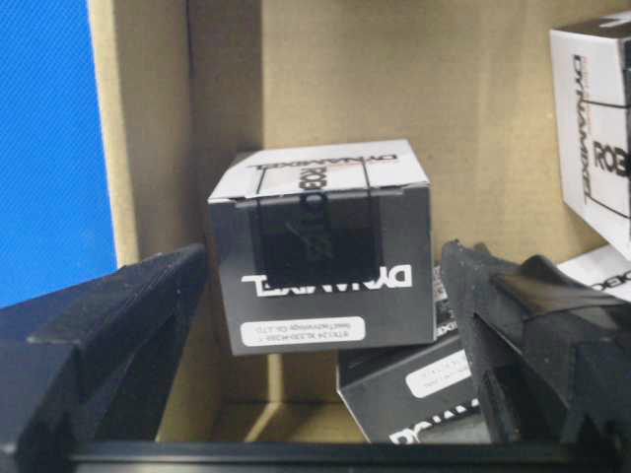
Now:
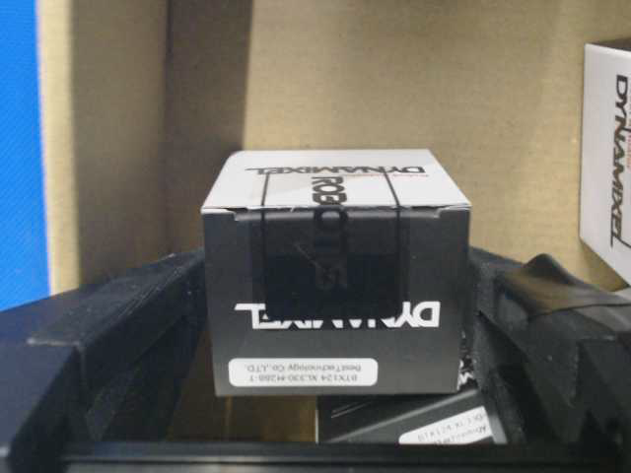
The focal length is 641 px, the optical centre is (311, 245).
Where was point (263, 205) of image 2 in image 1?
[258, 193]
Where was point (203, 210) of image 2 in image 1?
[210, 200]
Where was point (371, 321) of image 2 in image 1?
[354, 285]
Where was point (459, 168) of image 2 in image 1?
[449, 149]
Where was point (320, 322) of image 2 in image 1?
[313, 288]
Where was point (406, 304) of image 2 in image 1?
[383, 268]
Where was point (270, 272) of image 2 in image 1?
[268, 247]
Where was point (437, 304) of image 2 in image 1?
[408, 266]
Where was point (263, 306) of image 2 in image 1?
[265, 277]
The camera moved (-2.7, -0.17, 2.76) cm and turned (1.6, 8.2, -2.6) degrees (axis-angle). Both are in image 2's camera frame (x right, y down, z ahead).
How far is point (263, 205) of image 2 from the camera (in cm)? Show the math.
Same point in image 1: (258, 193)
Lens distortion: small
Corrected for the turn = (258, 193) rotated by (-1.6, -8.2, 2.6) degrees = (166, 206)
Disparity in x = 166 - 263 = -97 px
Pixels from centre = 166 - 311 = -145 px
Depth = (focal length * move right - pixels from centre * move ahead) / disparity = (641 * (-2.7) - (-145) * 2.76) / (-97) = (-1730.7 - (-400.2)) / (-97) = -1330.5 / (-97) = 13.7 cm
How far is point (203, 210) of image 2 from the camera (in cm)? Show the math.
Same point in image 1: (210, 200)
Lens distortion: small
Corrected for the turn = (210, 200) rotated by (-1.6, -8.2, 2.6) degrees = (115, 210)
Disparity in x = 115 - 203 = -88 px
Pixels from centre = 115 - 311 = -196 px
Depth = (focal length * move right - pixels from centre * move ahead) / disparity = (641 * (-2.7) - (-196) * 2.76) / (-88) = (-1730.7 - (-540.96)) / (-88) = -1189.74 / (-88) = 13.5 cm
